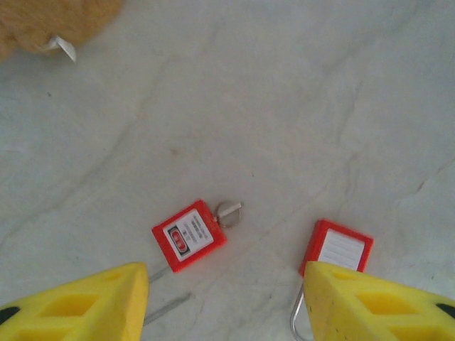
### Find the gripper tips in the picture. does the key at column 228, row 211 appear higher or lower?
The key at column 228, row 211 is higher in the picture.

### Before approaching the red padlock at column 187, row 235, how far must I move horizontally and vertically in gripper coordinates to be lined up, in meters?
It's 0.028 m to the left and 0.062 m down.

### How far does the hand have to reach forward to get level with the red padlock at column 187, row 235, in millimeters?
Approx. 98 mm.

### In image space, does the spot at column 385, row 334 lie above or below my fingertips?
In the shot, the spot at column 385, row 334 is below the fingertips.

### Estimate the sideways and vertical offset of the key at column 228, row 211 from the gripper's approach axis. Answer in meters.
The alignment correction needed for the key at column 228, row 211 in gripper coordinates is 0.004 m to the right and 0.056 m down.

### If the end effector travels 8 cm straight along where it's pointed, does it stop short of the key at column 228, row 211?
Yes.

